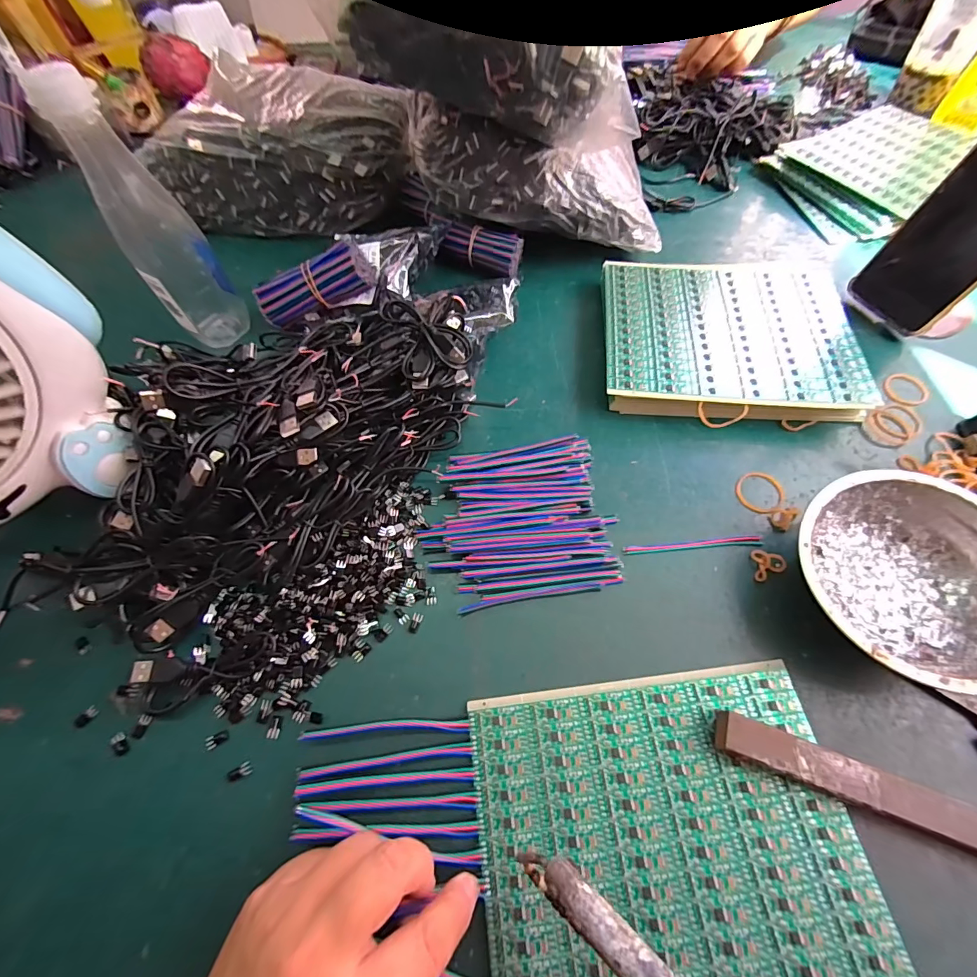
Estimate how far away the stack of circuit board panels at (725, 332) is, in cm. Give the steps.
Opposite edges: (604, 353), (866, 358)
True span ≈ 23.0 cm
Span in the image = √((866 - 604)² + (358 - 353)²) = 262 px
Focal length ≈ 440 px
Depth = focal length × true span / span in the image = 440 × 23.0 / 262 = 38.6 cm
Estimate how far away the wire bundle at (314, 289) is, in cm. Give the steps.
Opposite edges: (263, 316), (366, 258)
True span ≈ 10.7 cm
Span in the image = √((366 - 263)² + (316 - 258)²) = 118 px
Depth = focal length × true span / span in the image = 440 × 10.7 / 118 = 39.9 cm
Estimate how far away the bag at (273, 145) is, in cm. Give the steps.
Opposite edges: (141, 146), (400, 189)
True span ≈ 29.9 cm
Span in the image = √((400 - 141)² + (189 - 146)²) = 263 px
Depth = focal length × true span / span in the image = 440 × 29.9 / 263 = 50.0 cm
